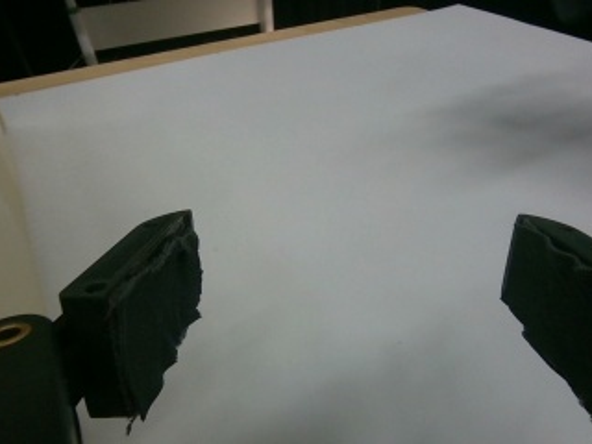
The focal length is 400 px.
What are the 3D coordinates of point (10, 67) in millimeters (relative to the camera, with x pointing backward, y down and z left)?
(-1315, -493, 910)

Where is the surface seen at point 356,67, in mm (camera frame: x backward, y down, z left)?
(-426, -165, -64)

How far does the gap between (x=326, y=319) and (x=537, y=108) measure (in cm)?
29.7

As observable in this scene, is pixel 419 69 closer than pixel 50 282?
No

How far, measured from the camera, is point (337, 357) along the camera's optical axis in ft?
0.585

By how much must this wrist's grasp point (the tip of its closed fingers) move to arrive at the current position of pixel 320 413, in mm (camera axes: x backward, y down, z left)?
(-47, 69, 5)

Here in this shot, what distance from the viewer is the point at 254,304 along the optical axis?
7.92 inches

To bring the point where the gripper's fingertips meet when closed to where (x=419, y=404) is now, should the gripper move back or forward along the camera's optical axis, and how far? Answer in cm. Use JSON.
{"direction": "forward", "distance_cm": 4.9}

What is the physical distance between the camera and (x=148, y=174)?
0.286 m

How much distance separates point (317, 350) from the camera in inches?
7.13

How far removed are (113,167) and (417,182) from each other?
216 mm

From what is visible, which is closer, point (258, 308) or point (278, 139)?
point (258, 308)

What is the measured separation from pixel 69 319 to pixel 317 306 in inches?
5.65

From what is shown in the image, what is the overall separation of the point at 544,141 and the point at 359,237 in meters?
0.191

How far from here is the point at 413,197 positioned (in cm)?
26.2

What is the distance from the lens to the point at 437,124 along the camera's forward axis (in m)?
0.331

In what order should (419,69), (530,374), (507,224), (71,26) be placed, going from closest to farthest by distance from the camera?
(530,374), (507,224), (419,69), (71,26)

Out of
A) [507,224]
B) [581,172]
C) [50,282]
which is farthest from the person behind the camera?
[581,172]

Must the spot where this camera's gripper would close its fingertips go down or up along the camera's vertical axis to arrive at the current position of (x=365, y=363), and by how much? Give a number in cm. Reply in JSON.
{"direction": "down", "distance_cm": 5.5}

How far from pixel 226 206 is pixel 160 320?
0.598 ft

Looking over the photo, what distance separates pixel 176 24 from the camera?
4.919 feet

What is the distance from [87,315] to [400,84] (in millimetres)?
385

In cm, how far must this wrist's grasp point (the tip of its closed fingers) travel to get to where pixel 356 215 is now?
13.8

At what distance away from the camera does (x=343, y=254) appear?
0.738 ft

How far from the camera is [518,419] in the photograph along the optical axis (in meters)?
0.155

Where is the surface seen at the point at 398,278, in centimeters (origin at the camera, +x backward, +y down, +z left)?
(-21.1, 3.0, -5.5)

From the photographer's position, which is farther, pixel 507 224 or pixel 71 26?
pixel 71 26
